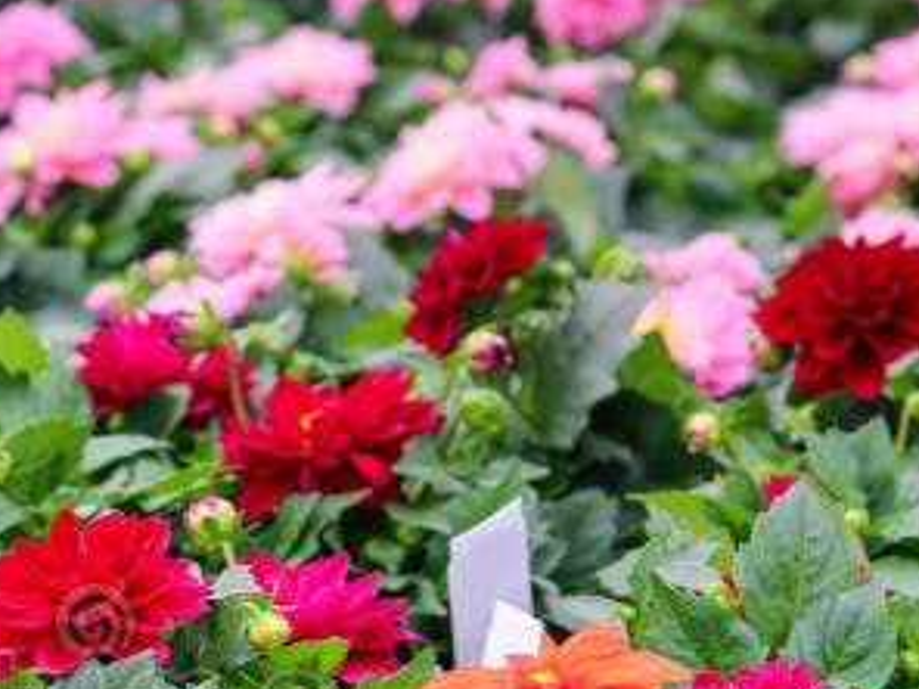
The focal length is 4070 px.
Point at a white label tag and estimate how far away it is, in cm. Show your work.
Location: (488, 578)
Edges: (461, 665), (513, 501)
Span in pixels = sqrt((513 - 461)^2 + (665 - 501)^2) = 172 px
Physical span: about 5.6 cm
Distance = focal length * physical span / span in pixels = 4070 * 5.6 / 172 = 132.5 cm
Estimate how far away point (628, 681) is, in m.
1.122
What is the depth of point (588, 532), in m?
1.467
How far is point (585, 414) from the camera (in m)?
1.524
